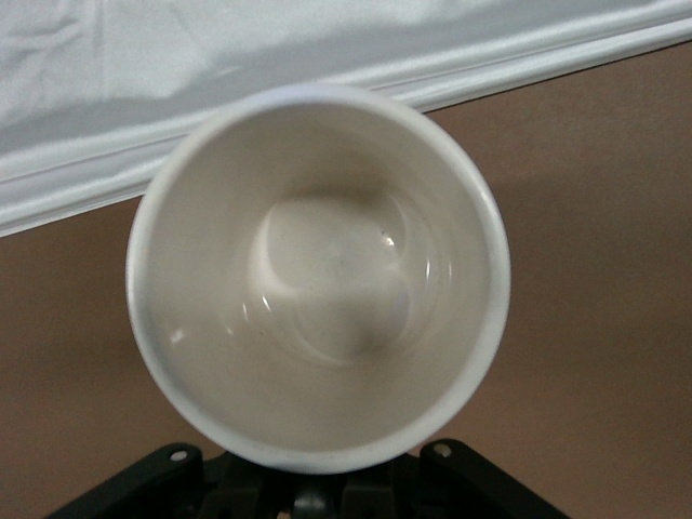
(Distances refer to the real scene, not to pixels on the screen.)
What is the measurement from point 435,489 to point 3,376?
0.349 m

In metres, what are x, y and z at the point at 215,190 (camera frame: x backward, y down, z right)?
(-0.138, -0.023, -0.044)

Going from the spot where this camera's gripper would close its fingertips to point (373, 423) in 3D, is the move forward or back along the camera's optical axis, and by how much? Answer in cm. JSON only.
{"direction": "back", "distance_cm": 4.3}

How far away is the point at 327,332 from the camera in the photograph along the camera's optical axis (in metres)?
0.188

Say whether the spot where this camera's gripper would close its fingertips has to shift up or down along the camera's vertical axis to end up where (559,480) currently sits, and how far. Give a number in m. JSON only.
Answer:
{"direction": "down", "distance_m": 0.081}

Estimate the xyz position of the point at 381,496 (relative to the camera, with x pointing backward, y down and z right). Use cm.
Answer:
(-9.0, 5.1, 0.7)

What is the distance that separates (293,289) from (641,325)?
0.722 feet

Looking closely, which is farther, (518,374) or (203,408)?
(518,374)

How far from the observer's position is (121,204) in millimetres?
288

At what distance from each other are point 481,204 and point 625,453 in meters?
0.247

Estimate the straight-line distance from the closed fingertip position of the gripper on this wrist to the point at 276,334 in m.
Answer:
0.040

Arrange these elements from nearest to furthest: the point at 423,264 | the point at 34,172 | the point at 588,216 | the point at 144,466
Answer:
1. the point at 144,466
2. the point at 423,264
3. the point at 588,216
4. the point at 34,172

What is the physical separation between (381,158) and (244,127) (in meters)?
0.050

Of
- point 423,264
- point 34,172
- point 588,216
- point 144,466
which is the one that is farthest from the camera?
point 34,172

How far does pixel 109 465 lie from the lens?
30.2cm

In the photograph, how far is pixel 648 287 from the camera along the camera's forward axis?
0.256 meters

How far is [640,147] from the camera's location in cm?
25.3

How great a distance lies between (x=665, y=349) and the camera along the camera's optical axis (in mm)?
257

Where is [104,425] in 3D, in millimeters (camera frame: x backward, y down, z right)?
(-302, 120, -178)

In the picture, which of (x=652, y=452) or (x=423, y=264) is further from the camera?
(x=652, y=452)

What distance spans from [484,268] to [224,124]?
0.272 ft

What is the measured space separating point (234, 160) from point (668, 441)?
30.5 centimetres

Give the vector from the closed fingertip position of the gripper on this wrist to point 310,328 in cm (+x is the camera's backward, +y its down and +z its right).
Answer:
(-2.5, -3.0, -0.6)

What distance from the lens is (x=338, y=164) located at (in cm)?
16.1

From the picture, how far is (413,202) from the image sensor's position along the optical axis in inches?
6.68

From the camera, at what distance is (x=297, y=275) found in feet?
0.618

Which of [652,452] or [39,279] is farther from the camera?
[39,279]
